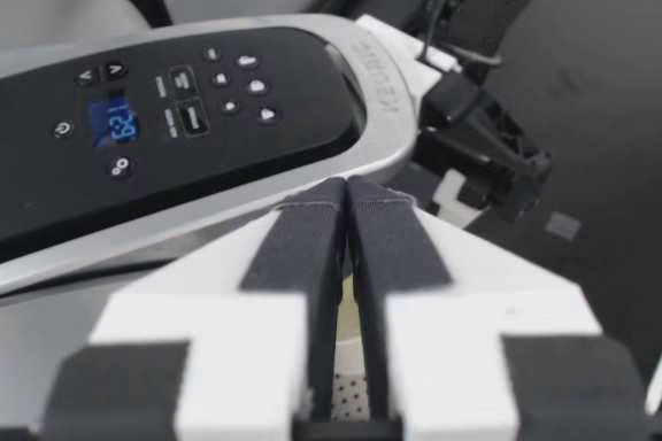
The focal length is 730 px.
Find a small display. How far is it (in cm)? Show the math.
Location: (115, 125)
Opposite edges: (91, 123), (135, 115)
Span in pixels = √((135 - 91)² + (123 - 115)²) = 45 px
Actual span ≈ 1.7 cm
Distance from the camera = focal length · actual span / span in pixels = 730 · 1.7 / 45 = 27.6 cm
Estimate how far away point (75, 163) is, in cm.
27.8
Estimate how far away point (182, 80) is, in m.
0.303
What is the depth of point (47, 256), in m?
0.260
